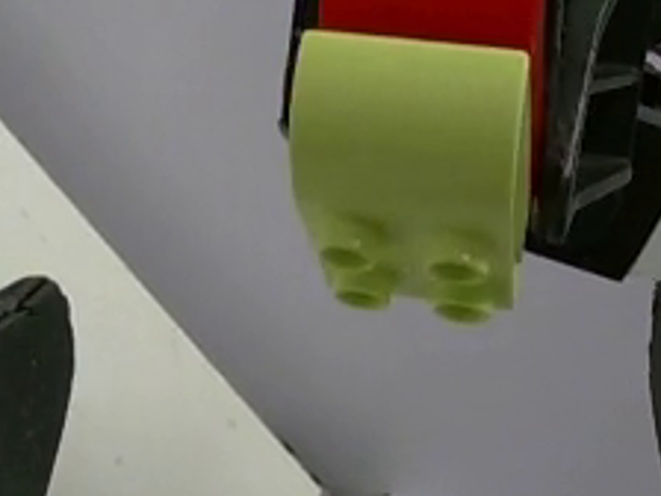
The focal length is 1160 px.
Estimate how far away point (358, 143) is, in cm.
16.2
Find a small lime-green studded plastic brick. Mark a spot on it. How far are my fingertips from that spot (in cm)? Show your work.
Where the fingertips would meet: at (355, 304), depth ≈ 14.9 cm
Small lime-green studded plastic brick: at (408, 131), depth ≈ 16.0 cm
Ahead = object depth - fingertip depth = 16.0 - 14.9 = 1.1 cm
Right of the fingertips ≈ 0.7 cm
Down from the fingertips ≈ -2.3 cm
Straight-line distance = sqrt(ahead^2 + right^2 + down^2) = sqrt(1.1^2 + 0.7^2 + (-2.3)^2) = 2.6 cm
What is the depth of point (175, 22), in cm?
76.7
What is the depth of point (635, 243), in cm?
38.7
